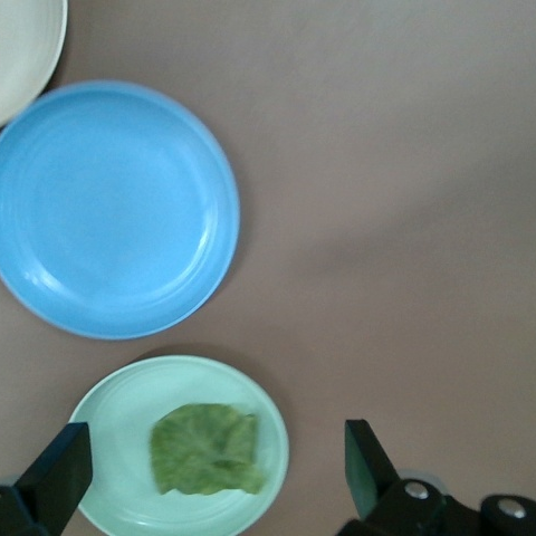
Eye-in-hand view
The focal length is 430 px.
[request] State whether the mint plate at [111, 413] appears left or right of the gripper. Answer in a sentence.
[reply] To bring the tool in line with the mint plate at [111, 413], nudge it left.
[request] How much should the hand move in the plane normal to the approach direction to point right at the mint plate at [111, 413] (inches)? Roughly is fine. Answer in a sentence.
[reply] In the gripper frame, pointing the fingers straight at the mint plate at [111, 413] calls for a shift of 4 in left and 4 in down.
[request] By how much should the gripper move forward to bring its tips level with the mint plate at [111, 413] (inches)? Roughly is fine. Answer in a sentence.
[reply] Projected onto the approach axis, the distance from the fingertips to the mint plate at [111, 413] comes to 8 in.
